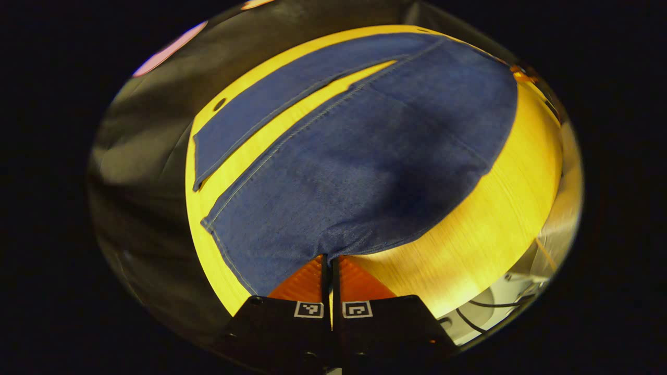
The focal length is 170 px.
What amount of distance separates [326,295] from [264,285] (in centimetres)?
11.2

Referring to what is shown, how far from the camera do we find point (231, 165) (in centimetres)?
21.5

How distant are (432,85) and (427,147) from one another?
12.7 cm

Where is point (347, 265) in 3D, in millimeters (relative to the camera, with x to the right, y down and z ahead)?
(10, 63, 114)

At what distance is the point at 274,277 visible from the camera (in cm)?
14.6

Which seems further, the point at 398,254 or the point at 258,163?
the point at 258,163

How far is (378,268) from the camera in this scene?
12.9 centimetres

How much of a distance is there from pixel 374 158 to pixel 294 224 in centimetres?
10.6

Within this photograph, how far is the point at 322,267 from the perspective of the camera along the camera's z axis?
11.2 cm

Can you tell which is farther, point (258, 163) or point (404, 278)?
point (258, 163)

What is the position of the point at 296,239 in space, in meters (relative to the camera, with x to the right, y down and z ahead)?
(-0.036, 0.053, 0.151)

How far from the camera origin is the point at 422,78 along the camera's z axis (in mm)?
160

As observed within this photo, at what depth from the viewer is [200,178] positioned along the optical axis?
0.23 meters

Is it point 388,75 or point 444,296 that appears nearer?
point 444,296

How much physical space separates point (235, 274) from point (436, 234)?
237mm

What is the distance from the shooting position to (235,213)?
0.600ft

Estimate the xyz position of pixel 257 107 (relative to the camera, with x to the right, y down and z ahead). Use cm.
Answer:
(-13.3, -16.7, 23.4)

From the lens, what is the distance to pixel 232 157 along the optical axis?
8.64 inches

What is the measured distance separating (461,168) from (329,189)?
0.13 metres

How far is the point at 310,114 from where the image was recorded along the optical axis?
0.620ft

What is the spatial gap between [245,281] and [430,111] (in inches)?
12.55
